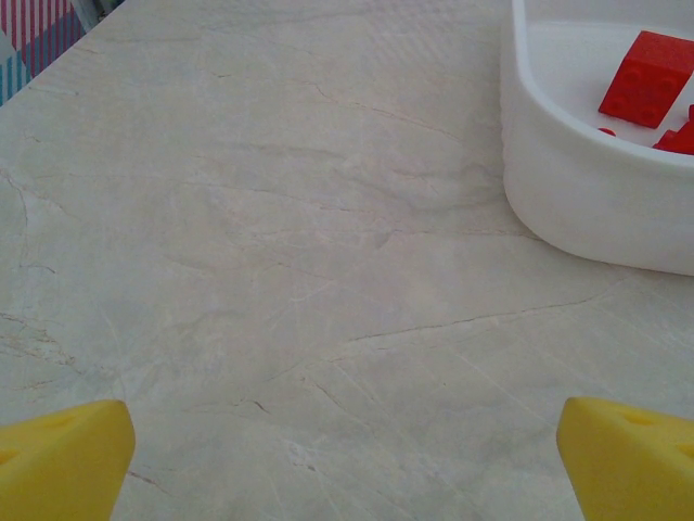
Is the spot at pixel (88,455) further away from the camera than the spot at pixel (164,226)? Yes or no?
no
Say the depth of the spot at pixel (656,198). (Unit: centimetres)
about 13.7 cm
Of the two, the spot at pixel (351,88) and the spot at pixel (570,401), which one is farther back?
the spot at pixel (351,88)
What's the z-distance of the spot at pixel (582,181) from the camera (centimetres)?
about 14.7 cm
Guess how far the spot at pixel (141,381) is from the lens. (Unit: centimetres)
about 15.5 cm
